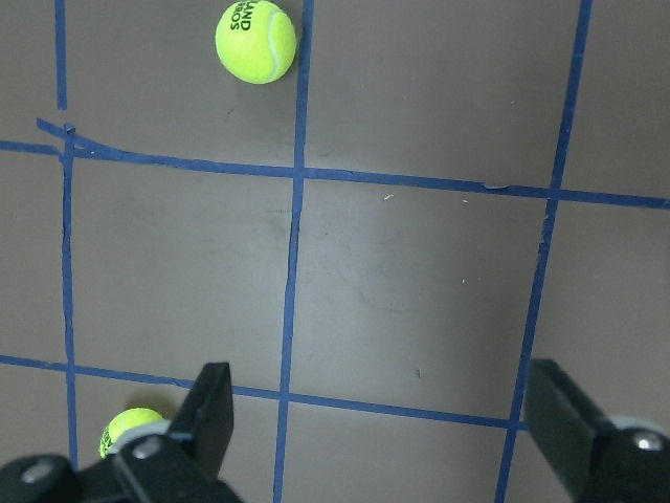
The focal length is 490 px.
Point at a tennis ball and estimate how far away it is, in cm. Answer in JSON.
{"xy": [254, 37], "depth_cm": 38.3}
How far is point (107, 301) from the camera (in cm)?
51.1
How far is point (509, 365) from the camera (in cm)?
48.6
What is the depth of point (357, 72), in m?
0.440
